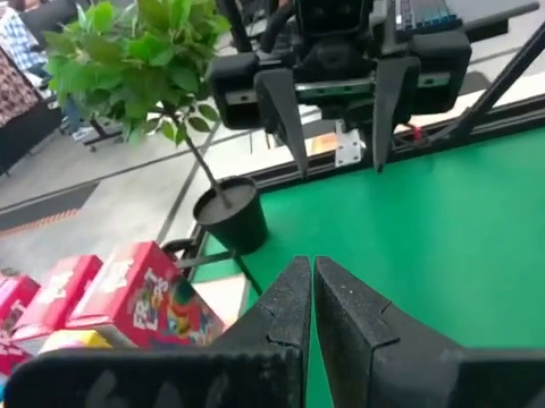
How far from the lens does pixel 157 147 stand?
372.3 cm

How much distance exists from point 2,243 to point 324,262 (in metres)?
4.083

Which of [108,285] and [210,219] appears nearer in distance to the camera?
[108,285]

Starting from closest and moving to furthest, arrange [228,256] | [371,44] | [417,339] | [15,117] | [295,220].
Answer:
1. [417,339]
2. [371,44]
3. [228,256]
4. [295,220]
5. [15,117]

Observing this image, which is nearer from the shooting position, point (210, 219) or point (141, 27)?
point (141, 27)

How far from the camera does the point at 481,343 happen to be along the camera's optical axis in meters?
0.386

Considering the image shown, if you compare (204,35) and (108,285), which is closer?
(108,285)

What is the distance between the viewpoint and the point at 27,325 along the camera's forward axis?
25.6 cm

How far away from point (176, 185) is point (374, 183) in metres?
2.426

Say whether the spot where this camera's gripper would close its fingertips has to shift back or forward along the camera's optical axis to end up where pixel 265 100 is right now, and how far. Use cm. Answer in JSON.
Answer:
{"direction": "forward", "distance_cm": 16.0}

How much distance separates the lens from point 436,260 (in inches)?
19.28

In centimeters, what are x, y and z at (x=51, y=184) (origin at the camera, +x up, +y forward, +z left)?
(22.1, 410.5, 245.8)

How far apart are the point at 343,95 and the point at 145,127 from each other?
339 mm

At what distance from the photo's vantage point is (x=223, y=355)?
35 millimetres

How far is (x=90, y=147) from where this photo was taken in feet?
15.155

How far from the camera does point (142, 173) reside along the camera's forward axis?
131.96 inches

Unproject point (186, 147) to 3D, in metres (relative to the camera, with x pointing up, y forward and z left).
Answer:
(0.523, 3.444, 0.797)

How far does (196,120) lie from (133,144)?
3889 millimetres

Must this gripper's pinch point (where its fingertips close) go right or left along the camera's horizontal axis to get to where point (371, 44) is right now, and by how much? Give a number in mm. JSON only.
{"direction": "right", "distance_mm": 62}

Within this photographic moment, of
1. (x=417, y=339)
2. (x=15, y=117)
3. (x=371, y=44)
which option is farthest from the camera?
(x=15, y=117)

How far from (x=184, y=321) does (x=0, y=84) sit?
19.076 feet

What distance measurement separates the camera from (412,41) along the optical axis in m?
0.256

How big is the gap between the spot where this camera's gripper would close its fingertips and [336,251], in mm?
478

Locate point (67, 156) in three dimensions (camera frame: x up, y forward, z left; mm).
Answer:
(602, 4712, 2616)

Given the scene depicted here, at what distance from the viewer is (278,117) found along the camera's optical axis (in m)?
0.264

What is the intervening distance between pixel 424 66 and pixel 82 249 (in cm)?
288.4

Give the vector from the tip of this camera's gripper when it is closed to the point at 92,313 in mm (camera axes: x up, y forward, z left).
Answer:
(-52, 132, 130)
